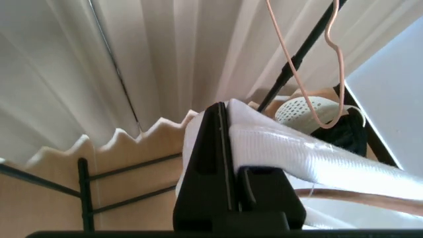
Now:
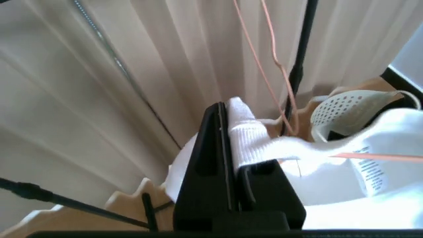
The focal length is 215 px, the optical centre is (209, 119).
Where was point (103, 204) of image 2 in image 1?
[25, 162]
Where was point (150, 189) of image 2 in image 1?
[88, 152]
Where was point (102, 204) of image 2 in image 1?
[24, 162]
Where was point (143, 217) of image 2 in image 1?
[74, 183]
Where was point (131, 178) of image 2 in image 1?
[67, 138]
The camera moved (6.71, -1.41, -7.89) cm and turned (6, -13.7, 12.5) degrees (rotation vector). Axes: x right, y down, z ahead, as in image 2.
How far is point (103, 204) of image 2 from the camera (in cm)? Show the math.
In image 1: (25, 162)
Lens distortion: small
Without the rotation = (25, 162) rotated by (-6, 13.7, -12.5) degrees = (109, 207)
Shift in x = 109 − 103 = 6 px, too small to triangulate
Depth ≈ 130.3 cm
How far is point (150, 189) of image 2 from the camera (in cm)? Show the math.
In image 1: (88, 152)
Lens distortion: small
Without the rotation = (88, 152) rotated by (-6, 13.7, -12.5) degrees = (158, 190)
Shift in x = 158 − 150 = 8 px, too small to triangulate
Depth ≈ 132.5 cm
